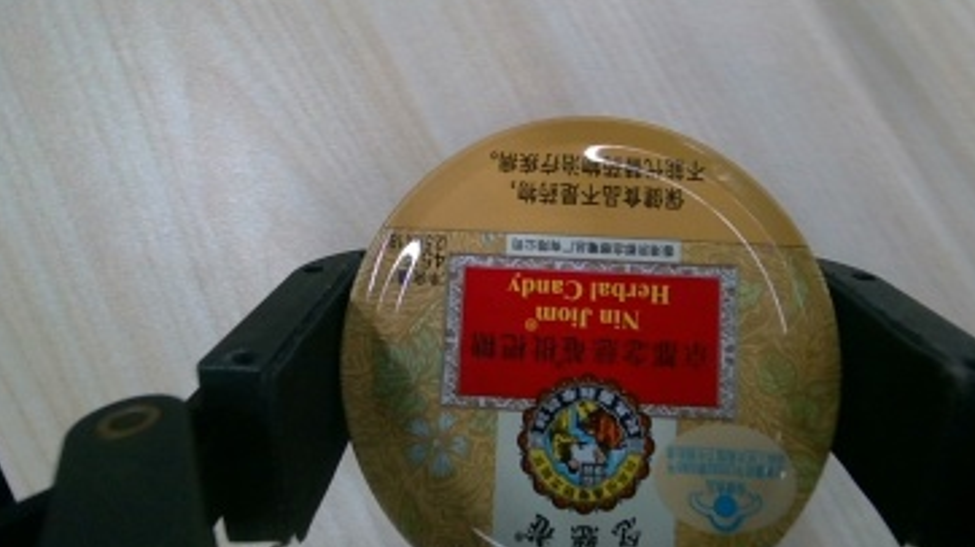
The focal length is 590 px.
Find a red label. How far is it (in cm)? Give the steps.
Pixel: (556, 324)
Opposite edges: (462, 332), (718, 342)
Size in pixels = √((718 − 462)² + (342 − 332)²) = 256 px
True size ≈ 3.1 cm
Distance from the camera = focal length × true size / size in pixels = 590 × 3.1 / 256 = 7.1 cm
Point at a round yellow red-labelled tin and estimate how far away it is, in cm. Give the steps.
Pixel: (593, 362)
Opposite edges: (346, 342), (836, 342)
Size in pixels = 836 − 346 = 490 px
True size ≈ 6.0 cm
Distance from the camera = focal length × true size / size in pixels = 590 × 6.0 / 490 = 7.2 cm
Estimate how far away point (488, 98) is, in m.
0.12
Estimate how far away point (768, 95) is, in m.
0.12
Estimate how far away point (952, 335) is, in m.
0.07
